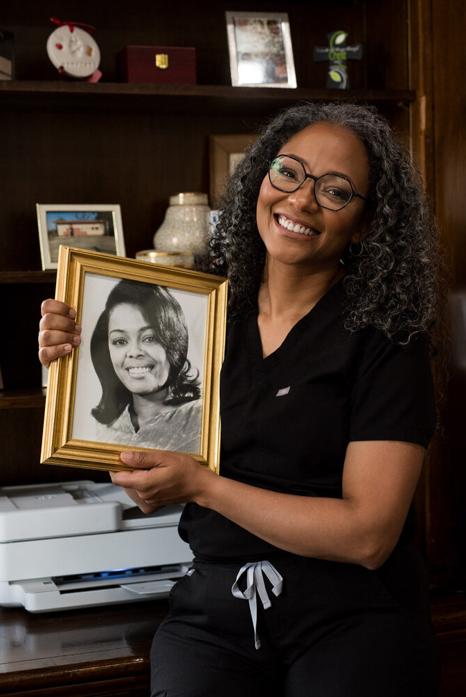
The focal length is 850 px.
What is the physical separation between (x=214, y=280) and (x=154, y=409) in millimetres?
258

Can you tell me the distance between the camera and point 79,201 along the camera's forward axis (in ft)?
7.59

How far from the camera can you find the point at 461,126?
211 cm

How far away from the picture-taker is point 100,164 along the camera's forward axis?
2.33 meters

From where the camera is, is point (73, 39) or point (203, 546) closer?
point (203, 546)

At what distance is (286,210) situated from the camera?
1488mm

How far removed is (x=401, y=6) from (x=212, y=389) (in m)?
1.34

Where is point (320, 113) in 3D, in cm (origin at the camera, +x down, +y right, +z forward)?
(-45, 17, 160)

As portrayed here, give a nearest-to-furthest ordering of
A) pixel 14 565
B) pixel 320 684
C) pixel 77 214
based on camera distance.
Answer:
1. pixel 320 684
2. pixel 14 565
3. pixel 77 214

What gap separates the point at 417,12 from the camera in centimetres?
218

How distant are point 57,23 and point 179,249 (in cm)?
65

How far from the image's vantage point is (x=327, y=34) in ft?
7.98

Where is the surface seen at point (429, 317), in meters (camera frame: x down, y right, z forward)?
(-0.05, 0.35, 1.49)

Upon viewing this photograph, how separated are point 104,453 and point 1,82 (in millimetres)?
1059

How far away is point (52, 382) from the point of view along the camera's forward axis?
53.2 inches

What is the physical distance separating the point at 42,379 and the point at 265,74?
3.32 ft

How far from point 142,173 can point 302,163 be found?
37.8 inches

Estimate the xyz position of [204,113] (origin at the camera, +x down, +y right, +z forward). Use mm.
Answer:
(-661, -80, 2365)

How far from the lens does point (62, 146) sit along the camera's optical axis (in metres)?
2.30

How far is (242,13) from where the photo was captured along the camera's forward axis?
7.50 feet

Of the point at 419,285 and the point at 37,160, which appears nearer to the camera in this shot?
the point at 419,285

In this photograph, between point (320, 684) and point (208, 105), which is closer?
point (320, 684)

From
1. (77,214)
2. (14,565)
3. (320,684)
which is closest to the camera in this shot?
(320,684)
